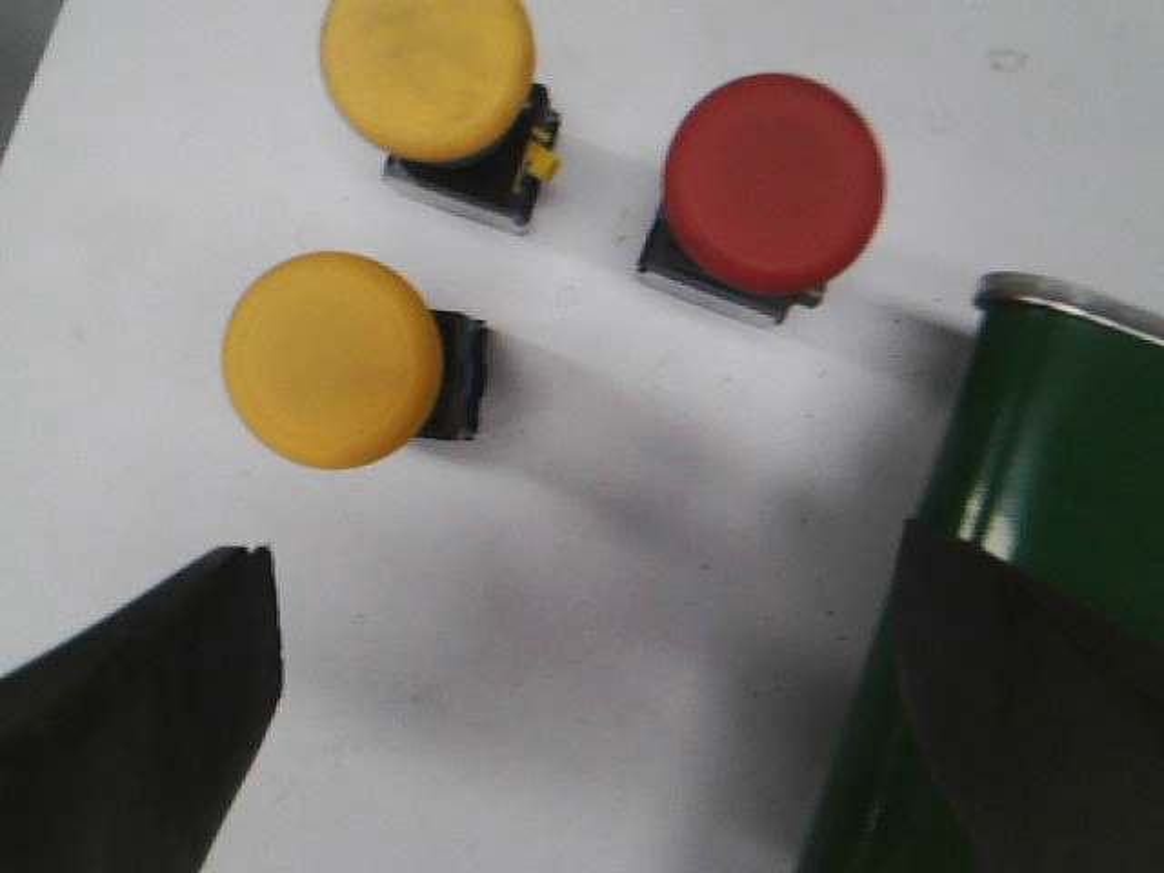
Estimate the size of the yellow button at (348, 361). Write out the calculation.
True size ≈ 3.8 cm
Edge pixels: (224, 361), (441, 361)
Size in the image = 441 - 224 = 217 px
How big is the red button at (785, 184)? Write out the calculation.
True size ≈ 3.8 cm
Edge pixels: (664, 184), (883, 184)
Size in the image = 883 - 664 = 219 px
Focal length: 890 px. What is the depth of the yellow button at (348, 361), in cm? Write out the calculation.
Distance from the camera = focal length * true size / size in the image = 890 * 3.8 / 217 = 15.6 cm
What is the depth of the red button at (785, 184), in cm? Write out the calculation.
Distance from the camera = focal length * true size / size in the image = 890 * 3.8 / 219 = 15.4 cm
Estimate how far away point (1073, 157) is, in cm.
22.8
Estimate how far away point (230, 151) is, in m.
0.234
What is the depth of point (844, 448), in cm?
22.7
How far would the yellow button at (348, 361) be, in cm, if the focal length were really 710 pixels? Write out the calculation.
Distance from the camera = focal length * true size / size in the image = 710 * 3.8 / 217 = 12.4 cm
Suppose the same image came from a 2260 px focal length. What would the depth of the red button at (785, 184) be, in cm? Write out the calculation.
Distance from the camera = focal length * true size / size in the image = 2260 * 3.8 / 219 = 39.2 cm
